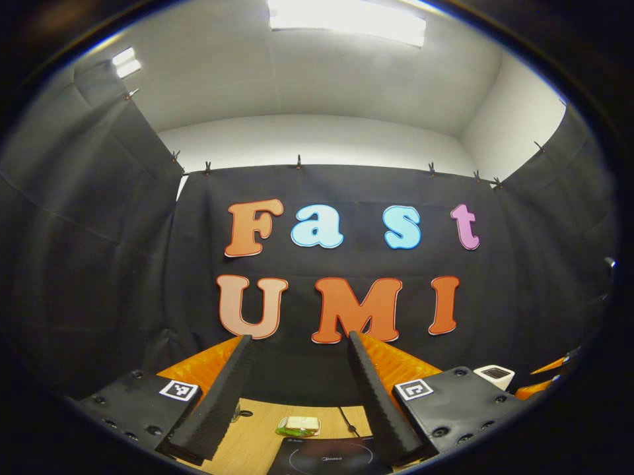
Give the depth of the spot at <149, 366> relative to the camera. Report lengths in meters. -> 0.492m
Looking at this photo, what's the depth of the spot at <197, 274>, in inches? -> 32.2in
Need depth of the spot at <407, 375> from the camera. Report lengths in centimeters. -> 8.0cm
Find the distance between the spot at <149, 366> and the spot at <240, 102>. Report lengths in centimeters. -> 320.3cm
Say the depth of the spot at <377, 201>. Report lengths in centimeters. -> 98.1cm
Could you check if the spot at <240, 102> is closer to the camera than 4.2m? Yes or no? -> Yes
